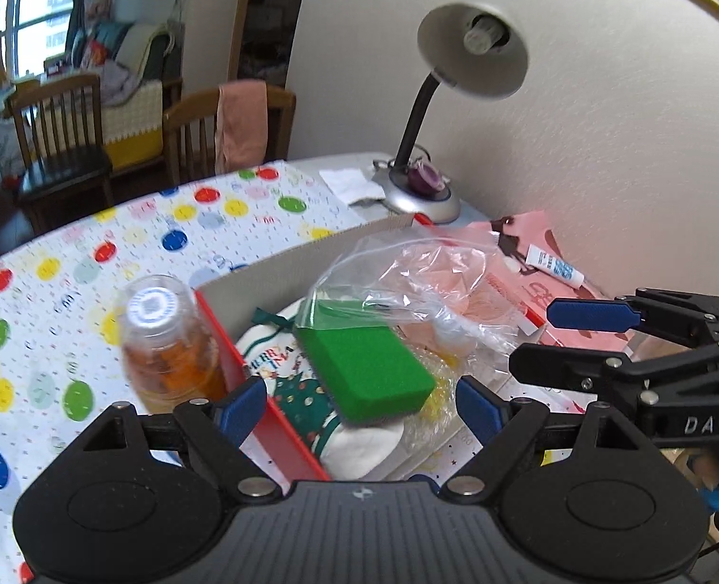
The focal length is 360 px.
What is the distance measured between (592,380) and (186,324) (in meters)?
0.20

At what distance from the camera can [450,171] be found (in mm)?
780

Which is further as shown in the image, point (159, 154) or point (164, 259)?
point (159, 154)

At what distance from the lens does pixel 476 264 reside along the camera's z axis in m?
0.32

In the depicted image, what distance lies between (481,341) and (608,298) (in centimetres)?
52.9

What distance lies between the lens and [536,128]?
1.947 ft

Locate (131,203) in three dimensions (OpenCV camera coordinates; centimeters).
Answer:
(-37.4, -14.6, 48.8)

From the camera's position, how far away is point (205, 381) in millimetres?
195

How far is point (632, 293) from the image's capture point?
1.868ft

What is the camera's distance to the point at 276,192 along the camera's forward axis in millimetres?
586

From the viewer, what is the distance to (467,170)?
2.451 feet

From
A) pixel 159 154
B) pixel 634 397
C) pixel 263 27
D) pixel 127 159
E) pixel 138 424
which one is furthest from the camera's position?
pixel 263 27

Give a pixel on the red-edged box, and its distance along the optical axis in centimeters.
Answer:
[275,422], 23.2 centimeters

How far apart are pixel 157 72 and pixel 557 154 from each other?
1.89 meters

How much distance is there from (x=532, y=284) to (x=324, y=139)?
76.0 cm

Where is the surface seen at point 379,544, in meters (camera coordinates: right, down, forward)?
(0.003, 0.039, 0.045)

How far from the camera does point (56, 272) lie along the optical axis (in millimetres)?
363

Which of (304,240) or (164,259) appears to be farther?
(304,240)
